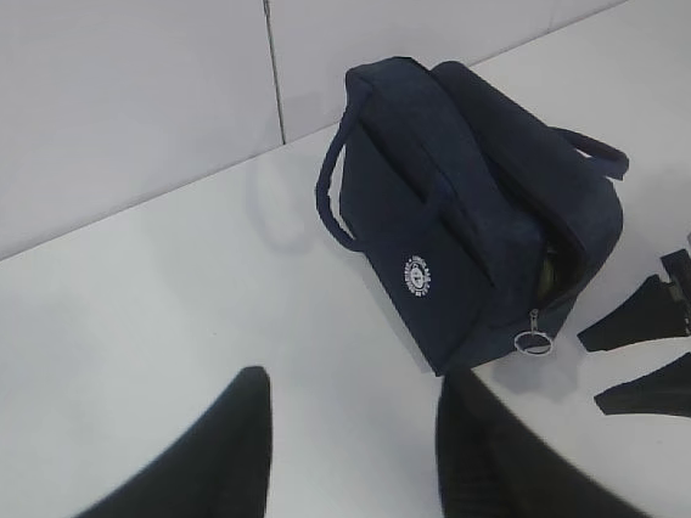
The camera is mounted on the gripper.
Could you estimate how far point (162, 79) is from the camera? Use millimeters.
about 514 mm
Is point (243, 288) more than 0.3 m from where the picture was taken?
yes
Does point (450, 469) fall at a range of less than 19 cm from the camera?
yes
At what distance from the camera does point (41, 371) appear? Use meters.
about 0.521 m
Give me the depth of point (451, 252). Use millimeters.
about 418 mm
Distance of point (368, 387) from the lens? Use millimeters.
about 510 mm
